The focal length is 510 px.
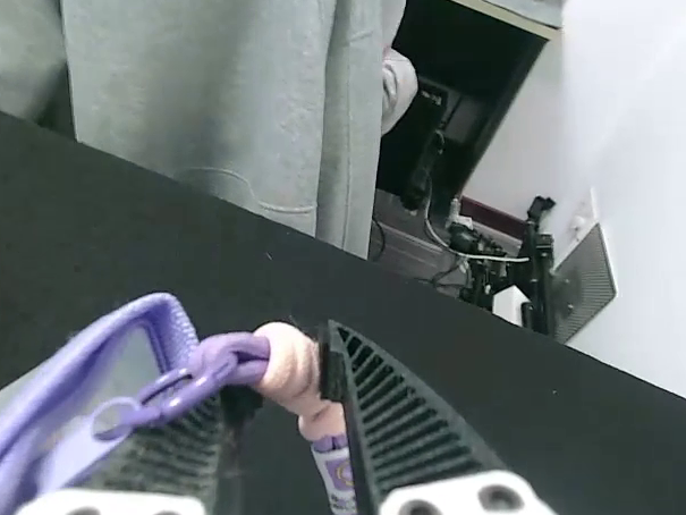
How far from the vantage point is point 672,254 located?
2.408ft

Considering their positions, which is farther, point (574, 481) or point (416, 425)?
point (574, 481)

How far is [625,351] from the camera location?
30.43 inches

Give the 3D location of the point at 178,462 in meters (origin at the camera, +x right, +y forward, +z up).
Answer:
(-0.028, 0.086, -0.034)

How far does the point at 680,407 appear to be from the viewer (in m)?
0.373

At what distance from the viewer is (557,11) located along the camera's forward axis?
4.103 feet

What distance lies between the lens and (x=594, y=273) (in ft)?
3.053

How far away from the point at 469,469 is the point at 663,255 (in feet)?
2.632

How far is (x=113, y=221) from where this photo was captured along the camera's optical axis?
0.372 metres

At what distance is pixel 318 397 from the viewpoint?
0.412 feet

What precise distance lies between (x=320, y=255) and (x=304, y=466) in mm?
162

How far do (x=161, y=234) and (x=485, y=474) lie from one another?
336mm

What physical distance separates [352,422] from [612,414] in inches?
12.73

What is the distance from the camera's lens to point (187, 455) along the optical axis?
0.290 ft

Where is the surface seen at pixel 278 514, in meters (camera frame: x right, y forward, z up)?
(-0.033, 0.264, -0.131)

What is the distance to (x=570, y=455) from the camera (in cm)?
32.6

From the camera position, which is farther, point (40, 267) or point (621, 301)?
point (621, 301)

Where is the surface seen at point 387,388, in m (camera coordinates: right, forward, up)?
(0.009, 0.105, -0.027)

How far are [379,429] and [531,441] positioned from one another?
0.270m

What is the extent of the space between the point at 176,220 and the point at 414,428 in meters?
0.330

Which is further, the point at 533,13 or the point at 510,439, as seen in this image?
the point at 533,13

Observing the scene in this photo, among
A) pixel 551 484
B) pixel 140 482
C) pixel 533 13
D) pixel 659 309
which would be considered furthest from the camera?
pixel 533 13

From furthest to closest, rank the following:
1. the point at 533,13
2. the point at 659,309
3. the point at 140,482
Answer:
the point at 533,13, the point at 659,309, the point at 140,482
